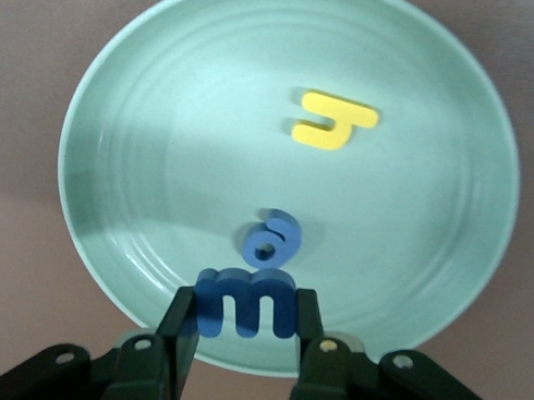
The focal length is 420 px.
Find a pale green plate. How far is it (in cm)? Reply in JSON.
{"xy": [138, 94], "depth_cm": 18.5}
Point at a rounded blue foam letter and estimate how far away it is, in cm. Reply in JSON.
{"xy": [245, 302], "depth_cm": 14.6}
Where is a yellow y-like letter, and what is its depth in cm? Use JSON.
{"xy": [334, 119], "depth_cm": 18.5}
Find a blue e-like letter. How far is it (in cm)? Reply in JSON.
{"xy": [275, 234], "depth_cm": 20.9}
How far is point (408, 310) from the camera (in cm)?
21.5
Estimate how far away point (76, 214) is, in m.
0.196
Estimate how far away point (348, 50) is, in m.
0.175
